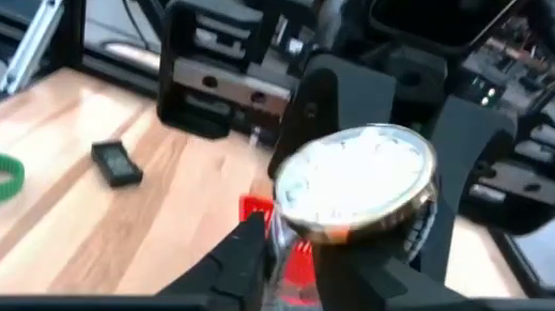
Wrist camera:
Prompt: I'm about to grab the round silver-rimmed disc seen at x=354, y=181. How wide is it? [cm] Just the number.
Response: 4.0

